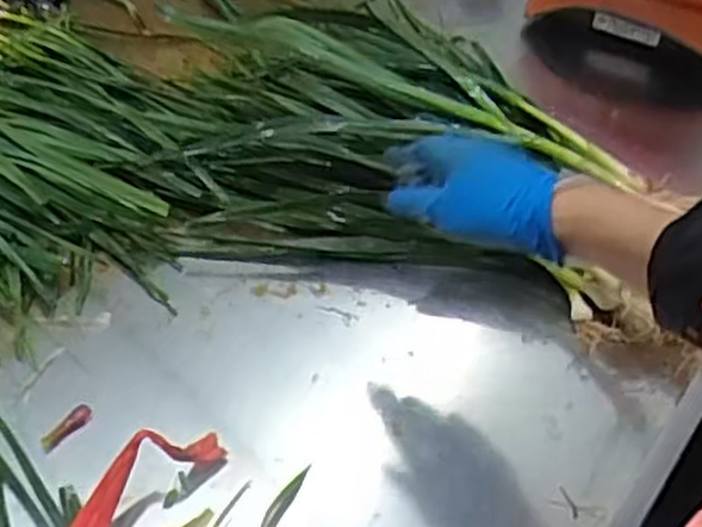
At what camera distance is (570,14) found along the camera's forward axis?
1048mm

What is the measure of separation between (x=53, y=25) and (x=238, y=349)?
54.6cm

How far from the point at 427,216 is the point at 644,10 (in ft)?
1.910

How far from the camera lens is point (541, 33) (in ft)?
3.493

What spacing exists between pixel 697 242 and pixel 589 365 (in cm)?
28.2

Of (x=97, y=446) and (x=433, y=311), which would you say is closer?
(x=97, y=446)

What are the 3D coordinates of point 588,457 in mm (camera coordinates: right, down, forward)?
(179, 146, 678)

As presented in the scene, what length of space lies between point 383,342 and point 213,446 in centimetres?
17.6

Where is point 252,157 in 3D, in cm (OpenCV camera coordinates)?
(-9.5, -10.1, 80.9)

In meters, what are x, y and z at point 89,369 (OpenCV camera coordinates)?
(-0.222, 0.090, 0.722)

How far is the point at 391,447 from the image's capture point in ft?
2.270

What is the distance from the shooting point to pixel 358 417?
28.06 inches

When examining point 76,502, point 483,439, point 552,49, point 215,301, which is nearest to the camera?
point 76,502

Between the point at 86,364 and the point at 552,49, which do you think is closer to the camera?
the point at 86,364

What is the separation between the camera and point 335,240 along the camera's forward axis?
810 millimetres

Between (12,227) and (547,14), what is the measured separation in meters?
0.678

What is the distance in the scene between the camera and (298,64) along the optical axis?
83.9cm

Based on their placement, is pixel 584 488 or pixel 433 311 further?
pixel 433 311

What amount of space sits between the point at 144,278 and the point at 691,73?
690mm

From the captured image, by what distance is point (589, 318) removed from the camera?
76.0 cm

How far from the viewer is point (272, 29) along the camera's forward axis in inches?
33.80

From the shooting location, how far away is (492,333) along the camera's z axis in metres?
0.776

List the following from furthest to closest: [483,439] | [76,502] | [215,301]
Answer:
[215,301] → [483,439] → [76,502]
